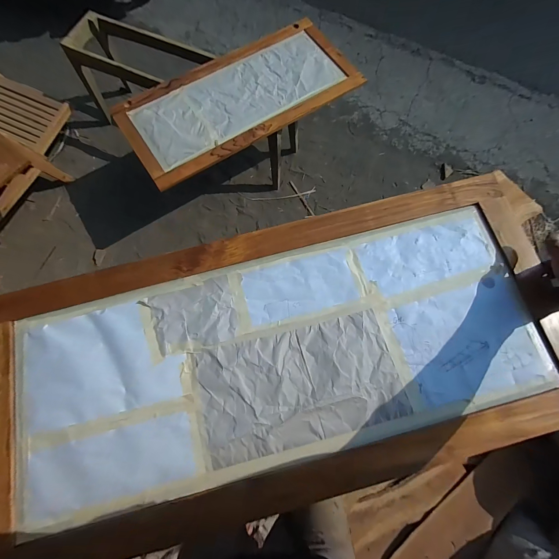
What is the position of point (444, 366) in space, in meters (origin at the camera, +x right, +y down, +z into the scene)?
(0.286, 0.151, 0.475)

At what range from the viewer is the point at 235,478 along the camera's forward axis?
1.449 feet

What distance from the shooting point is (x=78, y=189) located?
1455mm

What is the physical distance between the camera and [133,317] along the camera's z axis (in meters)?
0.51

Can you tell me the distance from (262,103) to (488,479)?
1.85 metres

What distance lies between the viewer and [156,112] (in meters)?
1.12

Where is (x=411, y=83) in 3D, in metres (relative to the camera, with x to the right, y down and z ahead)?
(0.816, -1.208, 1.687)

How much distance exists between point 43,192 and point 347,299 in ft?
5.53

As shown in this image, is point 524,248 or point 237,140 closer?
point 524,248

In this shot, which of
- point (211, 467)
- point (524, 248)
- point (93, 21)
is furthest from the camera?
point (93, 21)

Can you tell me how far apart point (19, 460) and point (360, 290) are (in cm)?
65.4

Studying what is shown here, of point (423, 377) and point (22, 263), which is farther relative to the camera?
point (22, 263)

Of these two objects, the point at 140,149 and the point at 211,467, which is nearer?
the point at 211,467

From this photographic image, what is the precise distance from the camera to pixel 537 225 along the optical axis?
1568mm

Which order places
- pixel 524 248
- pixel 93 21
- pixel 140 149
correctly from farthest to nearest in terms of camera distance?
1. pixel 93 21
2. pixel 140 149
3. pixel 524 248

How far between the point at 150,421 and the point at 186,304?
0.680ft

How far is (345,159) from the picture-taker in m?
1.62

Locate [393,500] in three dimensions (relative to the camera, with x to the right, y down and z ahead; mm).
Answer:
(486, 942, 1163)

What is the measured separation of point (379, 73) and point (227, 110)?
3.822ft

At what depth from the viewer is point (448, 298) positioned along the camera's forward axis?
1.669 feet

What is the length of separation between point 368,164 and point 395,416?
4.990ft

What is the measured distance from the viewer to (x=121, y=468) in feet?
1.48

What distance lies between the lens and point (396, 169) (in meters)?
1.62
